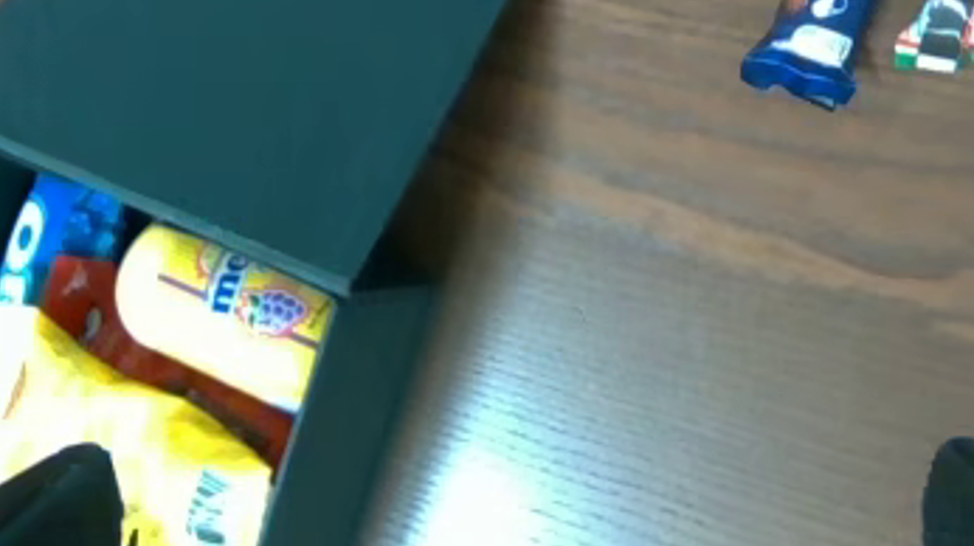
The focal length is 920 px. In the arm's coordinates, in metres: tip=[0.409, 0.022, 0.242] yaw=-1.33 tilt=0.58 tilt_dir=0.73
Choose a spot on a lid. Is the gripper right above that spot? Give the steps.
Lid: pixel (215, 66)
Where the gripper would land: (716, 323)
Gap right in the image ≈ -0.176 m
Gap up in the image ≈ 0.095 m
Image right, in the arm's axes = (cos(yaw), sin(yaw)) = (cos(-1.33), sin(-1.33)) = (0.238, -0.971)
Image up, in the arm's axes = (-sin(yaw), cos(yaw)) = (0.971, 0.238)
Move = gap right × image right + gap up × image up = -0.176 × (0.238, -0.971) + 0.095 × (0.971, 0.238) = (0.050, 0.194) m
Target = tip + move = (0.409, 0.022) + (0.050, 0.194) = (0.459, 0.216) m
Distance to move = √(0.050² + 0.194²) = 0.200 m
Lined up (within 0.02 m)? 0.200 ≥ 0.02, so no
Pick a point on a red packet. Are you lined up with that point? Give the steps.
Red packet: pixel (83, 280)
Where the gripper would land: (716, 323)
Gap right in the image ≈ -0.259 m
Gap up in the image ≈ 0.013 m
Image right, in the arm's axes = (cos(yaw), sin(yaw)) = (cos(-1.33), sin(-1.33)) = (0.238, -0.971)
Image up, in the arm's axes = (-sin(yaw), cos(yaw)) = (0.971, 0.238)
Move = gap right × image right + gap up × image up = -0.259 × (0.238, -0.971) + 0.013 × (0.971, 0.238) = (-0.049, 0.255) m
Target = tip + move = (0.409, 0.022) + (-0.049, 0.255) = (0.360, 0.277) m
Distance to move = √((-0.049)² + 0.255²) = 0.260 m
Lined up (within 0.02 m)? 0.260 ≥ 0.02, so no
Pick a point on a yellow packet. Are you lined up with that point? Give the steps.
Yellow packet: pixel (46, 398)
Where the gripper would land: (716, 323)
Gap right in the image ≈ -0.247 m
Gap up in the image ≈ -0.031 m
Image right, in the arm's axes = (cos(yaw), sin(yaw)) = (cos(-1.33), sin(-1.33)) = (0.238, -0.971)
Image up, in the arm's axes = (-sin(yaw), cos(yaw)) = (0.971, 0.238)
Move = gap right × image right + gap up × image up = -0.247 × (0.238, -0.971) + (-0.031) × (0.971, 0.238) = (-0.089, 0.232) m
Target = tip + move = (0.409, 0.022) + (-0.089, 0.232) = (0.320, 0.254) m
Distance to move = √((-0.089)² + 0.232²) = 0.248 m
Lined up (within 0.02 m)? 0.248 ≥ 0.02, so no
